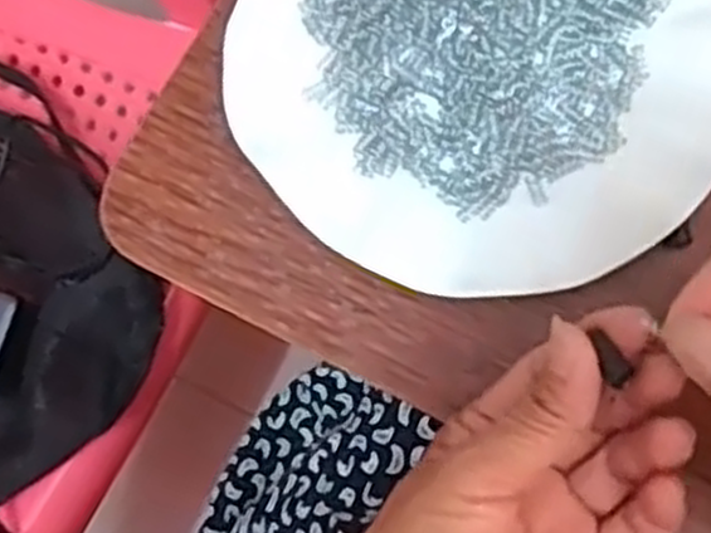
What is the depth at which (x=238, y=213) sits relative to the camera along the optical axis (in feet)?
1.257

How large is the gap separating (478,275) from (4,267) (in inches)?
16.50

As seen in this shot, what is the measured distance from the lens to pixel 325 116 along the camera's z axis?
0.360m

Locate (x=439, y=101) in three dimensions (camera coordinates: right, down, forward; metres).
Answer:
(0.033, -0.062, 0.361)

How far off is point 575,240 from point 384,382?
87 mm

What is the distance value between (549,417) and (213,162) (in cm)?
17.1

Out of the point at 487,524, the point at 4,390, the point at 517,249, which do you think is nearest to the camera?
the point at 487,524

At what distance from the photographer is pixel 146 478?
0.909 m

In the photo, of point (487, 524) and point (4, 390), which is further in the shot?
point (4, 390)

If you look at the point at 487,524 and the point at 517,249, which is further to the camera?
the point at 517,249

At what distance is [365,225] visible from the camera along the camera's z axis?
0.344m

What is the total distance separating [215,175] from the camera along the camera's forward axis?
0.384m

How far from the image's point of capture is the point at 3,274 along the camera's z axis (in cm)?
66.6

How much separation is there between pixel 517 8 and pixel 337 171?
0.093 meters

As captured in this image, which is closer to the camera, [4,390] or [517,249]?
[517,249]

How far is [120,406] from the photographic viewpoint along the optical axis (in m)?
0.580

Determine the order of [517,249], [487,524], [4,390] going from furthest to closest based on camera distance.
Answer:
[4,390]
[517,249]
[487,524]

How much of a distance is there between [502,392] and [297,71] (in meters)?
0.140

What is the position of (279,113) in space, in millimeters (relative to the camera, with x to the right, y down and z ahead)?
(-25, -55, 357)

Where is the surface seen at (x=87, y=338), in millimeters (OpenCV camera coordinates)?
(-142, 38, 570)

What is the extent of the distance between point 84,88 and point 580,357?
457 mm

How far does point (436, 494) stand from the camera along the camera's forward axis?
28.2 centimetres

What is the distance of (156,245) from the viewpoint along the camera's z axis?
38.5cm
